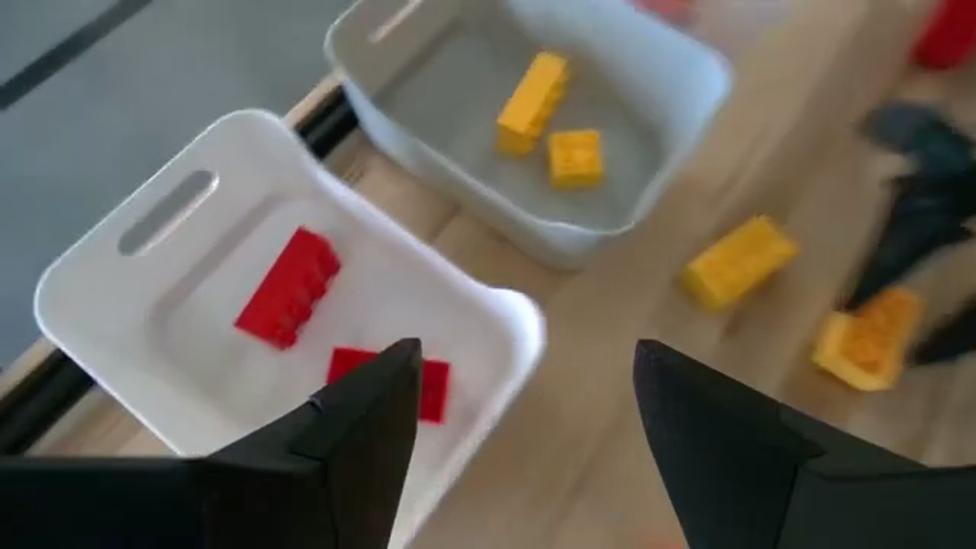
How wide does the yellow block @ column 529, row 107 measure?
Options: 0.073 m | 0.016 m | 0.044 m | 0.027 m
0.027 m
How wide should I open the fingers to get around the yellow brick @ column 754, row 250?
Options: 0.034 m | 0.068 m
0.034 m
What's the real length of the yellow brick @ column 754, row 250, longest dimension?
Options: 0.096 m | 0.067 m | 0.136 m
0.067 m
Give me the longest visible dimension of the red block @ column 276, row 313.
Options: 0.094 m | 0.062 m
0.062 m
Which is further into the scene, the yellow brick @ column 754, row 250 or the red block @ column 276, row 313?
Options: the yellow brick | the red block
the yellow brick
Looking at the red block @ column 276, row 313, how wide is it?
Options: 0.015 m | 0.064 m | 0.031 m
0.031 m
